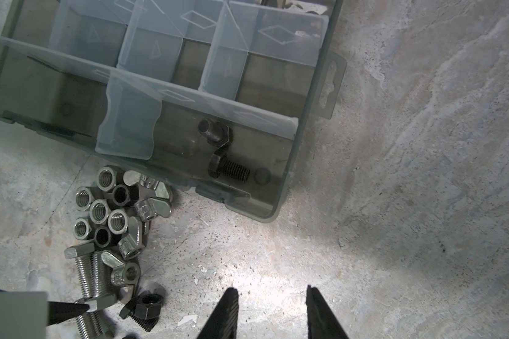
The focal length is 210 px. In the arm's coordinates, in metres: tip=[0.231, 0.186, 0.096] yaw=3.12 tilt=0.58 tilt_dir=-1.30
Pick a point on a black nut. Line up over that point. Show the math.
Black nut: at (148, 306)
Going straight down, the gripper lands at: (286, 250)
Error right in the picture ≈ -0.122 m
Error up in the picture ≈ -0.048 m
Picture right, in the arm's axes = (cos(yaw), sin(yaw)) = (cos(3.12), sin(3.12)) = (-1.000, 0.022)
Picture up, in the arm's axes = (-sin(yaw), cos(yaw)) = (-0.022, -1.000)
Move = error right * picture right + error up * picture up = -0.122 * (-1.000, 0.022) + (-0.048) * (-0.022, -1.000) = (0.123, 0.045) m
New position = tip + move = (0.231, 0.186) + (0.123, 0.045) = (0.354, 0.231) m
Distance to move = sqrt(0.123^2 + 0.045^2) = 0.131 m
Lined up already (within 0.02 m)? 0.131 >= 0.02, so no
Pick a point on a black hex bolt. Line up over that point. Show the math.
Black hex bolt: at (222, 166)
Going straight down, the gripper lands at: (286, 250)
Error right in the picture ≈ -0.052 m
Error up in the picture ≈ 0.069 m
Picture right, in the arm's axes = (cos(yaw), sin(yaw)) = (cos(3.12), sin(3.12)) = (-1.000, 0.022)
Picture up, in the arm's axes = (-sin(yaw), cos(yaw)) = (-0.022, -1.000)
Move = error right * picture right + error up * picture up = -0.052 * (-1.000, 0.022) + 0.069 * (-0.022, -1.000) = (0.050, -0.070) m
New position = tip + move = (0.231, 0.186) + (0.050, -0.070) = (0.281, 0.116) m
Distance to move = sqrt(0.050^2 + (-0.070)^2) = 0.086 m
Lined up already (within 0.02 m)? 0.086 >= 0.02, so no
